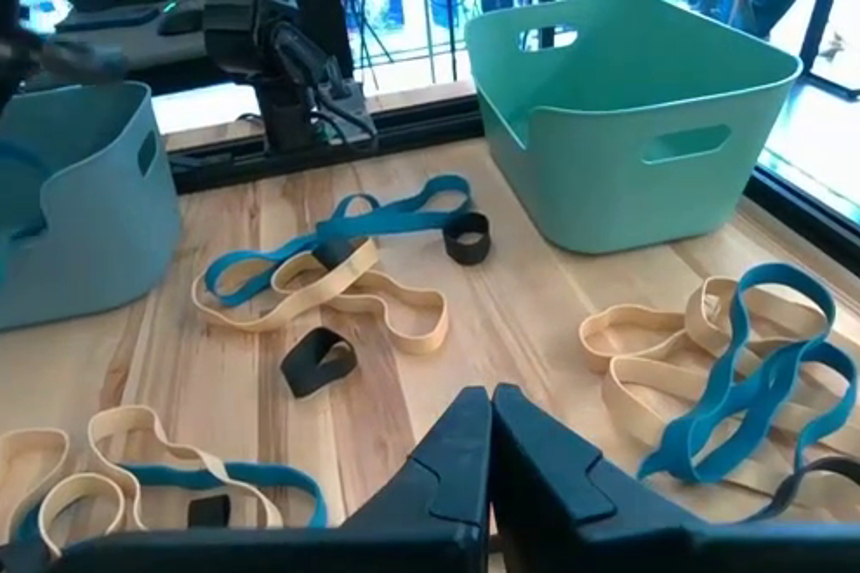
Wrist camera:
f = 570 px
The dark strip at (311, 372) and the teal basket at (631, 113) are 9.7 in apart.
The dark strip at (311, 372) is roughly 1.3 in across.
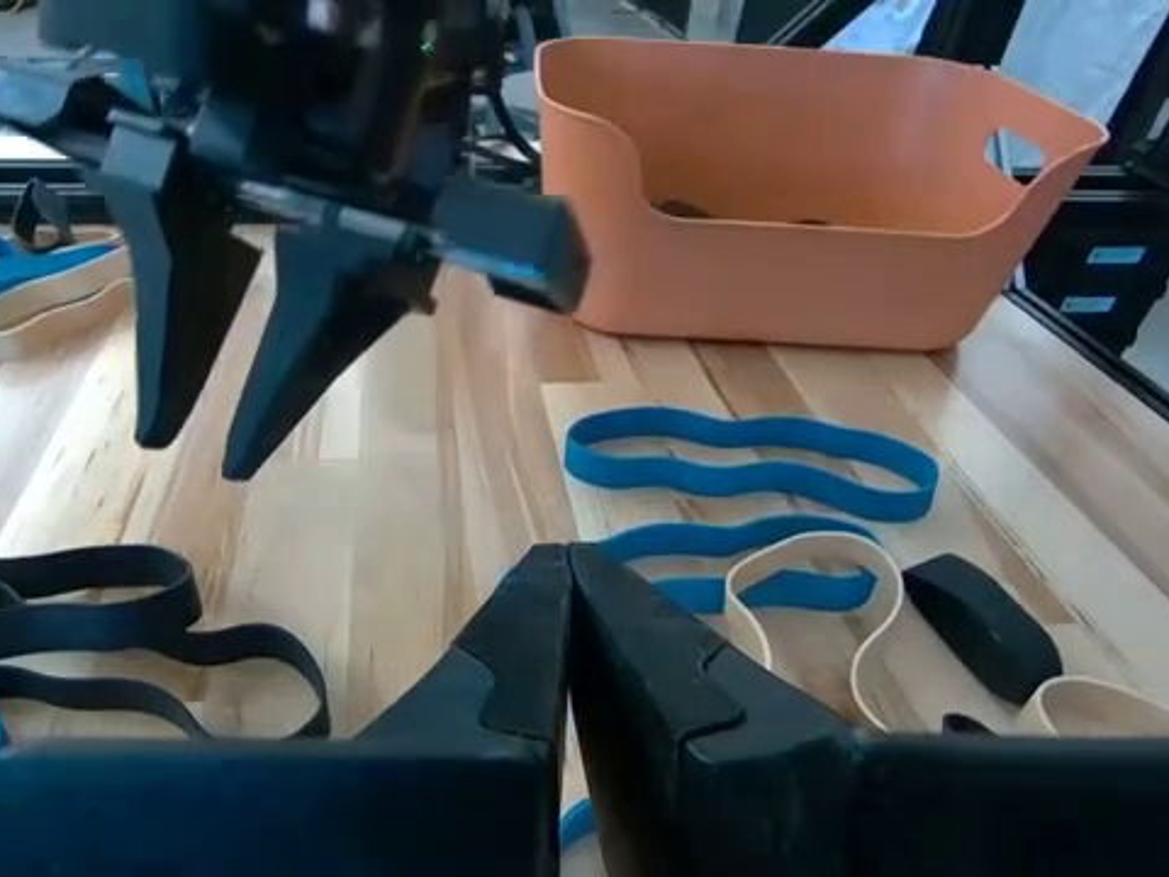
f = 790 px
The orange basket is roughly 9.9 in across.
